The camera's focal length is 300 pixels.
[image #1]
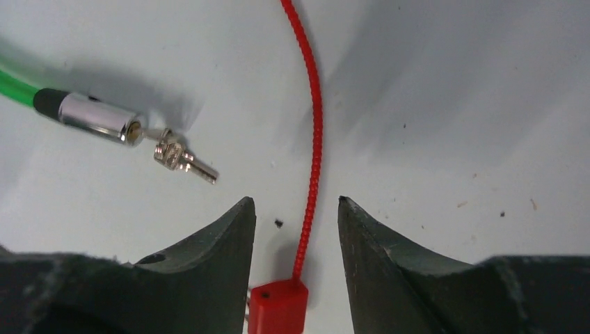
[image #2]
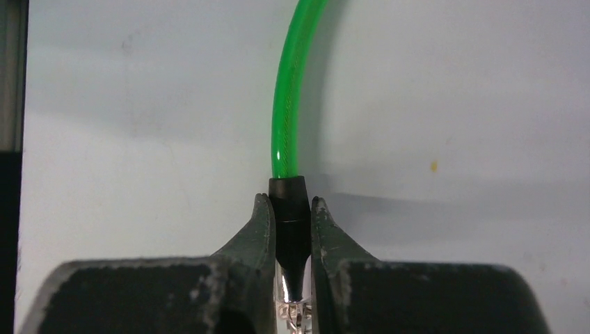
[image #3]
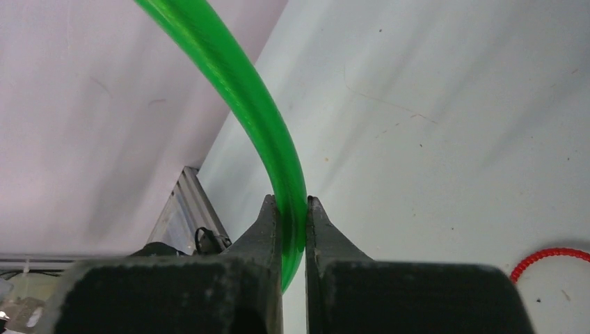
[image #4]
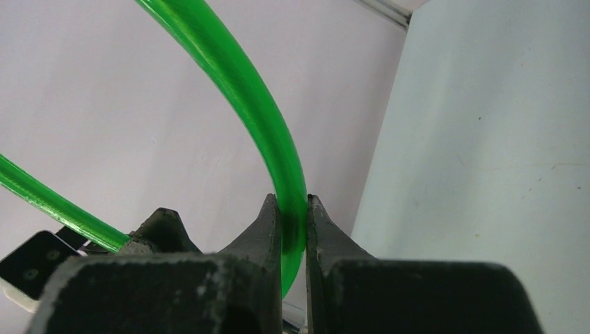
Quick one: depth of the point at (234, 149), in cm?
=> About 64.0 cm.
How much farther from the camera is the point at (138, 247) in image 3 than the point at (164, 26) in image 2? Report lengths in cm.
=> 59.7 cm.
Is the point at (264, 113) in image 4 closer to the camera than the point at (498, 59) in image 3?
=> Yes.
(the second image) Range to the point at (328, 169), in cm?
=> About 15.5 cm.
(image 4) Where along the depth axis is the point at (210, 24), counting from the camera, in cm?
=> About 7.5 cm.
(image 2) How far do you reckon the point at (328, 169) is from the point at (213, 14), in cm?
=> About 9.7 cm.
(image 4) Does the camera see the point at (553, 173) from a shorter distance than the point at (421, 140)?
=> Yes.
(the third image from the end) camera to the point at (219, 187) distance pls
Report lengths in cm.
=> About 15.1 cm.
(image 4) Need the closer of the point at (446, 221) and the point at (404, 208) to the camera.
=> The point at (446, 221).
